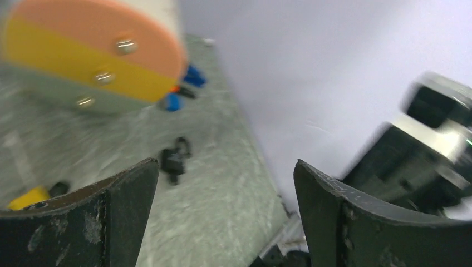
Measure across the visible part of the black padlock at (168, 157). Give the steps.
Actual size ≈ 5.4 cm
Edge pixels: (160, 154), (183, 163)
Size in the image = √((183 − 160)² + (163 − 154)²) = 25 px
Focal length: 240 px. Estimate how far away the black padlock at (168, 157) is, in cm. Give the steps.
Depth = focal length × actual size ÷ size in the image = 240 × 5.4 ÷ 25 = 51.8 cm
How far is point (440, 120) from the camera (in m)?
0.230
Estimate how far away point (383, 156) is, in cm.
23.1
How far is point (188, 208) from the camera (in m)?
0.535
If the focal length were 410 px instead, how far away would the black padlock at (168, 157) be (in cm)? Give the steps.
Depth = focal length × actual size ÷ size in the image = 410 × 5.4 ÷ 25 = 88.6 cm
